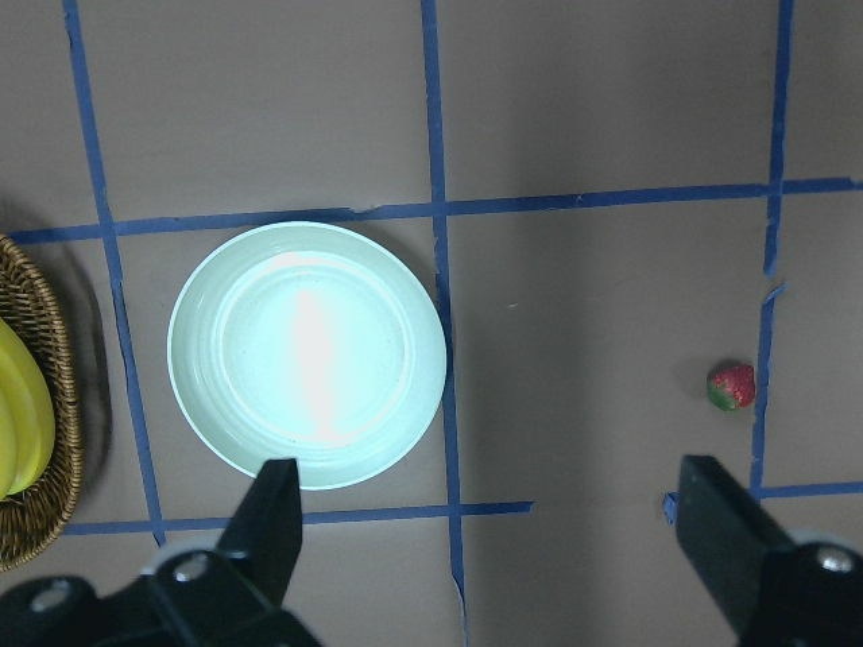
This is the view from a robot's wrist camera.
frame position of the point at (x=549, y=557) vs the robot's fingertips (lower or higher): Lower.
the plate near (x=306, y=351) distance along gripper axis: 30.1 cm.
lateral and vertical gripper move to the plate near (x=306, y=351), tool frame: 11.8 cm to the left / 4.6 cm down.
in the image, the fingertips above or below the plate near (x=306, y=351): Below.
